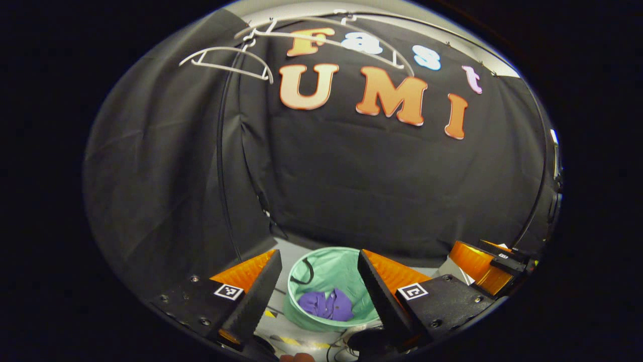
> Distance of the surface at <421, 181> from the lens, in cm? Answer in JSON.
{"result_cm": 74.2}
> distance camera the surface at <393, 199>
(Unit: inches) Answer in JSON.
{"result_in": 32.7}
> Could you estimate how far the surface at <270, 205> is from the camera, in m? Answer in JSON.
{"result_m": 1.097}
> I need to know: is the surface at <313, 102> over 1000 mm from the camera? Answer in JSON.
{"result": false}
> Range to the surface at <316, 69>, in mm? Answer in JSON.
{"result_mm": 638}
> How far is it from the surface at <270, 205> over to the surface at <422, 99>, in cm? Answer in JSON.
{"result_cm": 122.1}
